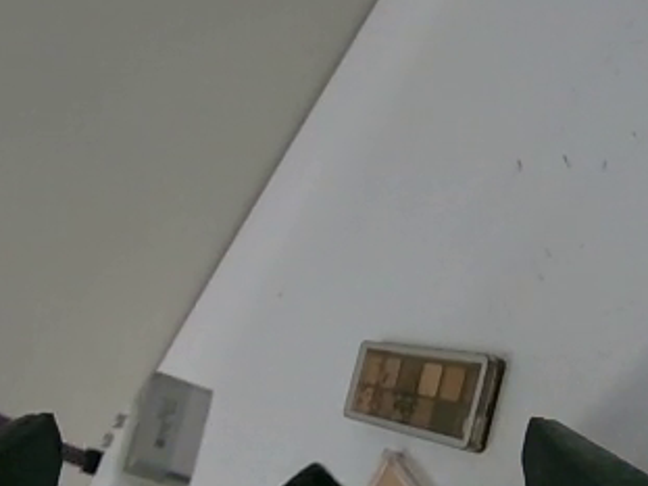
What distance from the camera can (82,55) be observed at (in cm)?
70.2

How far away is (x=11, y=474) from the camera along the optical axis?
127 millimetres

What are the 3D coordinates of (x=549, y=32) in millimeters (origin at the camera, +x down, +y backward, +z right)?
(-122, -496, 132)

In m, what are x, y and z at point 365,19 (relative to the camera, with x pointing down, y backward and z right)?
(-0.192, -0.738, 0.036)

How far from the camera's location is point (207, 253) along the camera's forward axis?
848 millimetres

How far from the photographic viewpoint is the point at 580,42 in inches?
18.39

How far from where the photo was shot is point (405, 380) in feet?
1.60

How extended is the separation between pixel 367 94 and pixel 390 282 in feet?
0.65

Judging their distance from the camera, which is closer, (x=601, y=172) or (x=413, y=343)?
(x=601, y=172)

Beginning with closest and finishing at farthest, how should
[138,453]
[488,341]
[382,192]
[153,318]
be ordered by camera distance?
[138,453] → [488,341] → [382,192] → [153,318]

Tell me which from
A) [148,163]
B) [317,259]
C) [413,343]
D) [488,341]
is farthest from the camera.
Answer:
[148,163]

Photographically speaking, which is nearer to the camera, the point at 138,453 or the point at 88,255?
the point at 138,453

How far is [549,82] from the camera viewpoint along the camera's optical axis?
0.48 metres

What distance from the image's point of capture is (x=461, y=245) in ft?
1.63

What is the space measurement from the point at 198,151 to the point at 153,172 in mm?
48

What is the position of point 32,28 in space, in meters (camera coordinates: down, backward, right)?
(-0.172, -0.681, -0.236)

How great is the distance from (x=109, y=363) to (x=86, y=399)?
0.200 feet

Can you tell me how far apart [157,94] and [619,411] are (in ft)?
1.69

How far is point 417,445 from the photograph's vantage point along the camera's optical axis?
0.46 metres

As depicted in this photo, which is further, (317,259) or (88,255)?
(88,255)

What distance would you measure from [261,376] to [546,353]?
323 millimetres

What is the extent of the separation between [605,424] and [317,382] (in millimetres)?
268

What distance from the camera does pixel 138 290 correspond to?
2.810 ft
